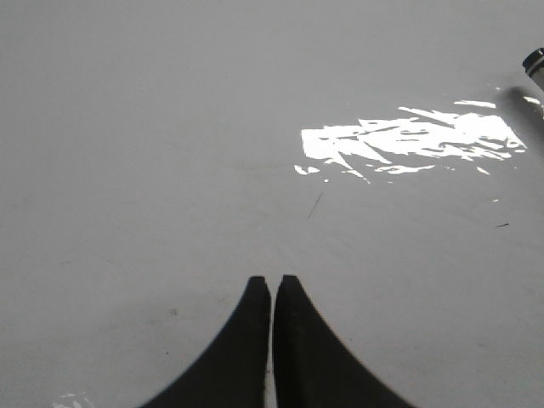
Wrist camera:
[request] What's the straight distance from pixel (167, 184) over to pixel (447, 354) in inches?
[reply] 6.0 inches
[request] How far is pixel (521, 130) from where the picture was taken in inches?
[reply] 9.0 inches
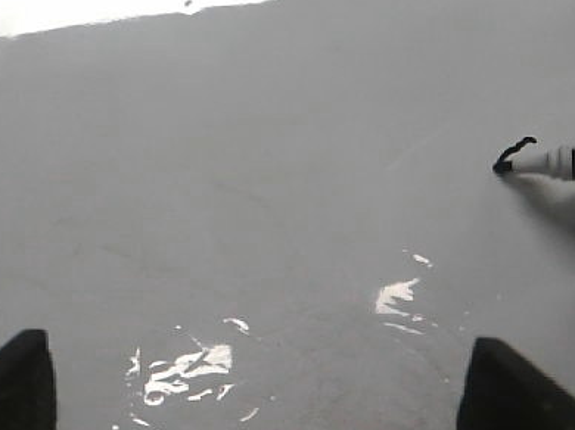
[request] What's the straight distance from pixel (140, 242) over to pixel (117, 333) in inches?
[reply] 1.2 inches
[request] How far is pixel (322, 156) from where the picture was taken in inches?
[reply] 11.0 inches
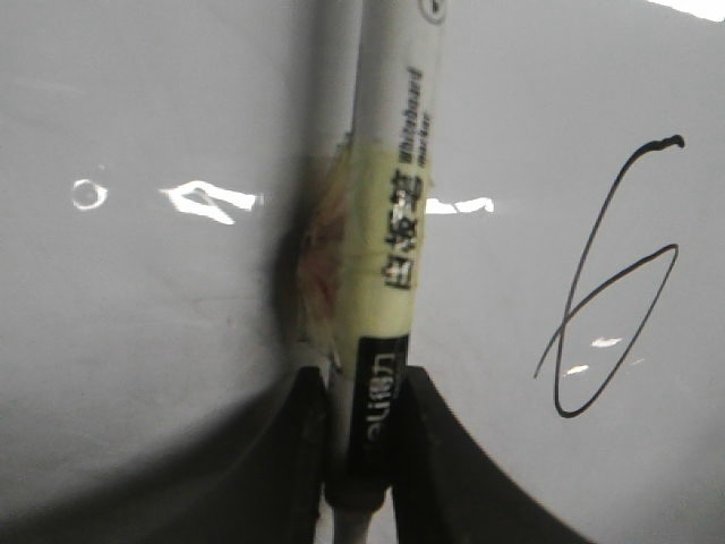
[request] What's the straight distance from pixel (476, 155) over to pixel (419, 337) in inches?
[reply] 1.9 inches
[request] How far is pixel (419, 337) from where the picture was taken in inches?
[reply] 5.6 inches
